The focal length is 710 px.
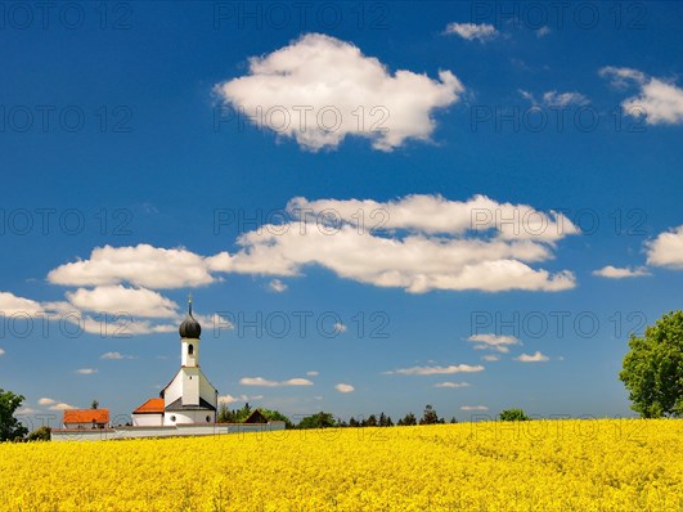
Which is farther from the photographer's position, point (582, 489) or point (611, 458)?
point (611, 458)

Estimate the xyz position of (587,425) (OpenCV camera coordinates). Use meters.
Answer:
(13.22, 9.11, 38.04)

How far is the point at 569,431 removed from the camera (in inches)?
1383

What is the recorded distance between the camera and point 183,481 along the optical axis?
21534 millimetres

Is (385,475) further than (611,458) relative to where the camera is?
No

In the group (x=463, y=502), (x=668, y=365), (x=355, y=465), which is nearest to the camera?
(x=463, y=502)

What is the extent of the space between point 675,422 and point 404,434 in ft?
52.5

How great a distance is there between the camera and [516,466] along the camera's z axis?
2630cm

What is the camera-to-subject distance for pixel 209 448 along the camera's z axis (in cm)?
2828

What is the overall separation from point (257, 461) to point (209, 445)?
5.30 metres

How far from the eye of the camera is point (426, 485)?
21.9m

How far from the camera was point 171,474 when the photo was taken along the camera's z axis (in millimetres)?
22579

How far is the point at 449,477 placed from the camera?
23.0 metres

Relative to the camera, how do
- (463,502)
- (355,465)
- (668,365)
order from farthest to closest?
(668,365) > (355,465) > (463,502)

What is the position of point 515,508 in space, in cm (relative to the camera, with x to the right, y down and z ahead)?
(470, 684, 1912)

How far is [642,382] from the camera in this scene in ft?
193

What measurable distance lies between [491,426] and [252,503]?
2160cm

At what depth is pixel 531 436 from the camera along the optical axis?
108 feet

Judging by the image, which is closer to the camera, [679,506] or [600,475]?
[679,506]

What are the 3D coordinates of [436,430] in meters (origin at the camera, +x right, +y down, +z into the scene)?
(4.98, 9.12, 36.95)

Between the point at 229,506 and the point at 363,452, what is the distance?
9157 mm

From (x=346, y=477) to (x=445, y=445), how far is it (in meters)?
10.5

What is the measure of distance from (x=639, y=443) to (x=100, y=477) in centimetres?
2357
